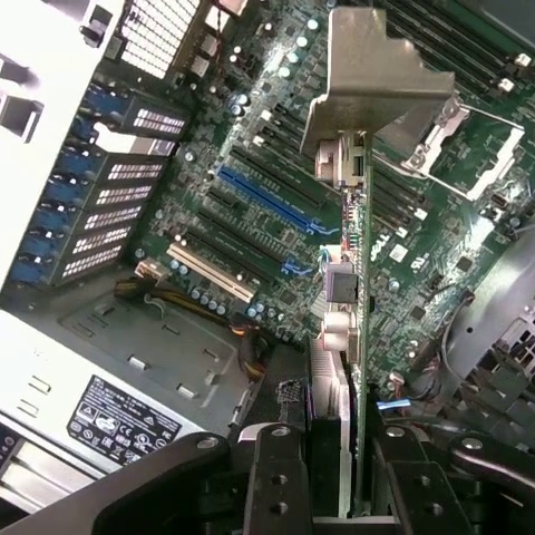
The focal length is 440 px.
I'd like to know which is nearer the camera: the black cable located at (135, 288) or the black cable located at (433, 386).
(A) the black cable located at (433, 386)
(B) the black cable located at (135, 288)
(B) the black cable located at (135, 288)
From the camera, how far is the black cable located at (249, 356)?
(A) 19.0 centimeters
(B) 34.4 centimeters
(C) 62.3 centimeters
(B) 34.4 centimeters
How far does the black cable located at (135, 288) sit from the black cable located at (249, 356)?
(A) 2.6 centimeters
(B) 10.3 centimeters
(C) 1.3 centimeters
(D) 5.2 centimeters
(B) 10.3 centimeters
